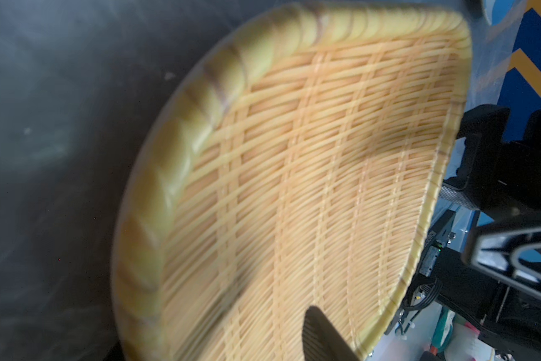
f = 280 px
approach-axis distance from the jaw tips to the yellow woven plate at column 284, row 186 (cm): 3
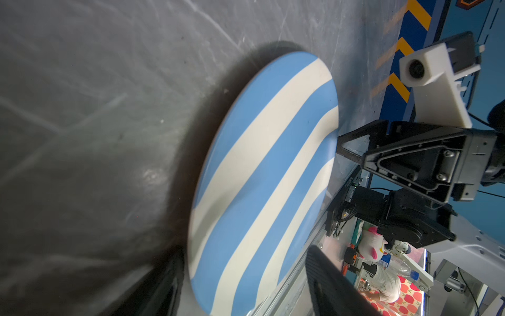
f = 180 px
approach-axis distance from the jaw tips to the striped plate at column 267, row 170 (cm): 4
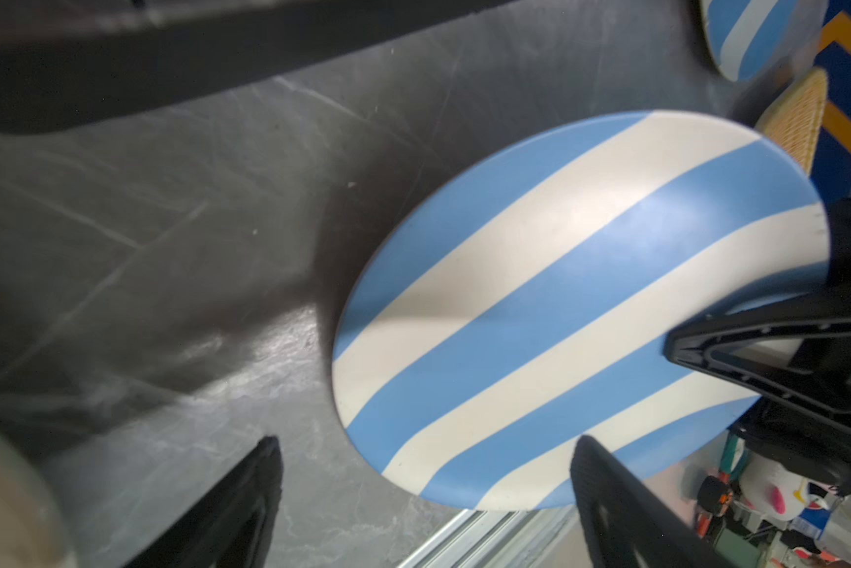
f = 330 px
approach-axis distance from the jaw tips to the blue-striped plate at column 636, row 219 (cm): 4
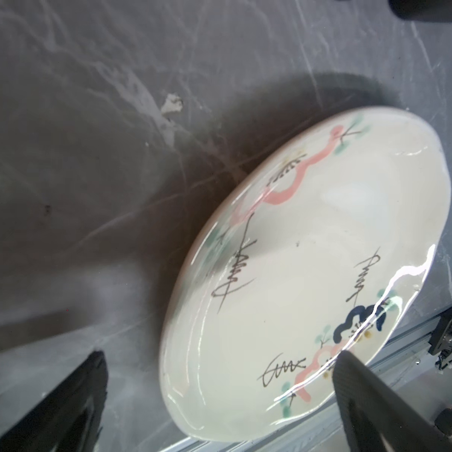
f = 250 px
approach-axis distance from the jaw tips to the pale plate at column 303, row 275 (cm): 6
